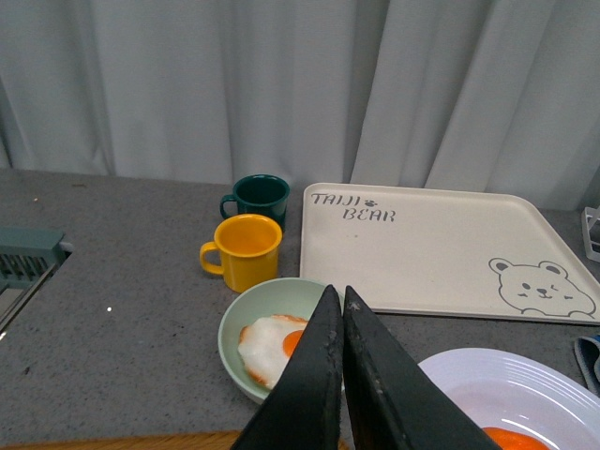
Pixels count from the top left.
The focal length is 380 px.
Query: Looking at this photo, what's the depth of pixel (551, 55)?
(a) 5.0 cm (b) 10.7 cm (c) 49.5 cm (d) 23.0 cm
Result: c
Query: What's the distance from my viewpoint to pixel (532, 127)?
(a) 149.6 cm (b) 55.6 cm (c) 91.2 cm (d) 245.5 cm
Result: b
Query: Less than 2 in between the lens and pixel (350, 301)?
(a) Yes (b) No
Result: b
